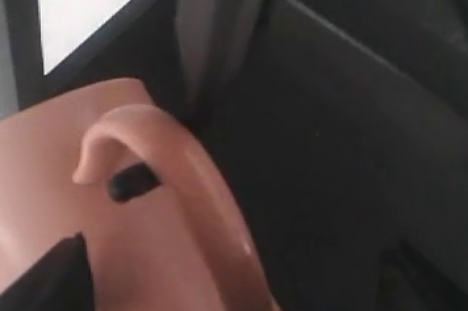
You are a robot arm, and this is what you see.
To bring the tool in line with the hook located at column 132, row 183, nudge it left.
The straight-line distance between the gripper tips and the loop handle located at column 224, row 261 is 0.9 centimetres.
